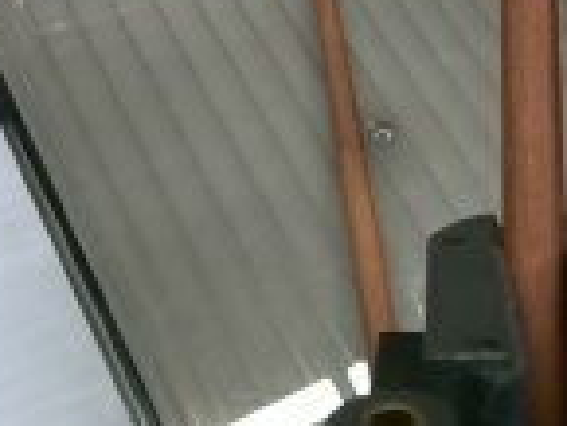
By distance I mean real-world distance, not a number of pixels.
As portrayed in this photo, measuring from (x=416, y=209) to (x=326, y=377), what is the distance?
0.161 feet

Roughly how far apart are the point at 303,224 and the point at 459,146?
47 millimetres

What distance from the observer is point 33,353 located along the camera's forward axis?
20.2 cm

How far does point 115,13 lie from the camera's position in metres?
0.247

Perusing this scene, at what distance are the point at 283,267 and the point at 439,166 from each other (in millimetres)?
49

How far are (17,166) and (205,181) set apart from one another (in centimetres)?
4.5

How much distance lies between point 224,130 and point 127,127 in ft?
0.080

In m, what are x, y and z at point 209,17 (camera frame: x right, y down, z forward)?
(-0.019, -0.054, 0.245)

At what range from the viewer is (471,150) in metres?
0.221

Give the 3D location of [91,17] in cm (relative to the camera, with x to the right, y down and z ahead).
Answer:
(-5.0, -5.3, 24.6)

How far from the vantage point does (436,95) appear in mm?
230

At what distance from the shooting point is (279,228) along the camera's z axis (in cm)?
21.4

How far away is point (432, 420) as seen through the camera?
7.0 cm

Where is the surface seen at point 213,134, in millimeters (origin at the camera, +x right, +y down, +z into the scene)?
(-17, -20, 227)

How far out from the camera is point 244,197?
0.717ft

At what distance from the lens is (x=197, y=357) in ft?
0.655

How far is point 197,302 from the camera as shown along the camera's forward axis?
0.206 m

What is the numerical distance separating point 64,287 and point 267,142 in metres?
0.060
